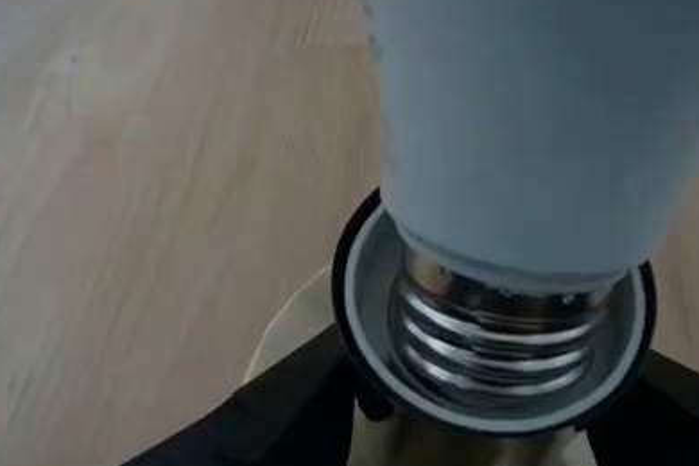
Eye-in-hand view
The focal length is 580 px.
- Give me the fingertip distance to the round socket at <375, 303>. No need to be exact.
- Measured from the fingertips, the round socket at <375, 303> is 3 cm away.
